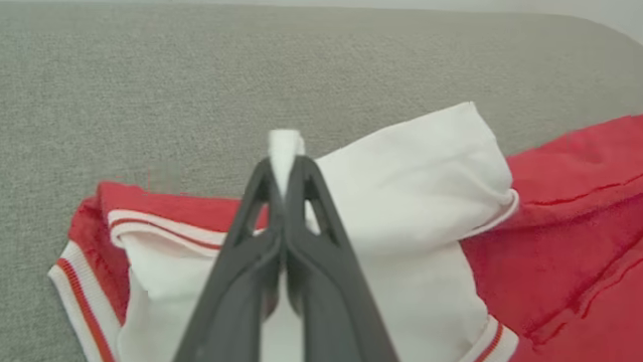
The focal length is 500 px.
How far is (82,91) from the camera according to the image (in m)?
0.251

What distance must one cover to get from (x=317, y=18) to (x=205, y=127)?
21.2 centimetres

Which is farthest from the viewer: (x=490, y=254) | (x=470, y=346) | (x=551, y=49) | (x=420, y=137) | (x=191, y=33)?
(x=551, y=49)

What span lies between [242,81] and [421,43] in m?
0.202

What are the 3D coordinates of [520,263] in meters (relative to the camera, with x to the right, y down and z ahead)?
(0.094, 0.039, 0.250)

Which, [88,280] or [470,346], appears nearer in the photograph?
[88,280]

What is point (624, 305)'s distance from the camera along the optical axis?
25.5cm

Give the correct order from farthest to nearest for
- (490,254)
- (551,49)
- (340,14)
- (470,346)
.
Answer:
(551,49) > (340,14) > (490,254) > (470,346)

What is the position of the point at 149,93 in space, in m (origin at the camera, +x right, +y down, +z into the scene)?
(-0.097, -0.049, 0.266)

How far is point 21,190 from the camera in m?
0.195

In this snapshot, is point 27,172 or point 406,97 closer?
point 27,172

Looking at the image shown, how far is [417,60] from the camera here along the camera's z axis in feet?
1.324

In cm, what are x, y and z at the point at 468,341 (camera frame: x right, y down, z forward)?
(5.4, 5.9, 19.6)

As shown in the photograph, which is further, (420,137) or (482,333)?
(482,333)

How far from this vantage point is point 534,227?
26.3 cm

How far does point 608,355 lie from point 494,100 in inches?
8.15

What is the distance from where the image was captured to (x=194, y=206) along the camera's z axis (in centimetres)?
20.0

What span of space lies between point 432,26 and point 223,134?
1.022 feet

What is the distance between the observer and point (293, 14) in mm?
418

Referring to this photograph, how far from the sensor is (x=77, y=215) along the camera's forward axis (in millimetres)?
191

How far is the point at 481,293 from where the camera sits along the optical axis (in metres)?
0.228

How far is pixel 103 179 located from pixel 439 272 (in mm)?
145

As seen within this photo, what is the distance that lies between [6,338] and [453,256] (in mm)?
157
